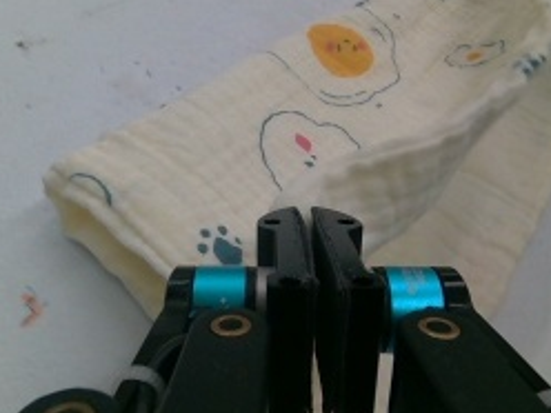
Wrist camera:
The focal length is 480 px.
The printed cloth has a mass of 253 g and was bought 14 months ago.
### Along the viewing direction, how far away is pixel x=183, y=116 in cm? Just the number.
19.8

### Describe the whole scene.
A cream-coloured, crinkly cloth lies folded on a pale surface that has a few small marks on it. The cloth is printed with a smiling yellow egg yolk, dark outlines and a blue paw print. In the foreground, a black gripper with shiny teal-blue parts points toward the cloth.

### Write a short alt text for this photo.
A black gripper with teal parts in front of a cream cloth printed with cartoon eggs and a paw print.

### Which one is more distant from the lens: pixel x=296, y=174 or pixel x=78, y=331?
pixel x=296, y=174

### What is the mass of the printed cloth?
The printed cloth has a mass of 253 g.

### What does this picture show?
It shows a black robotic gripper with its jaws together, in front of a folded cream cloth with a playful printed pattern on a pale surface.

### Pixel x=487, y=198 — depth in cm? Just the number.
21.6

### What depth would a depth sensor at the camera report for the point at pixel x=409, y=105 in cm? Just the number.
24.6

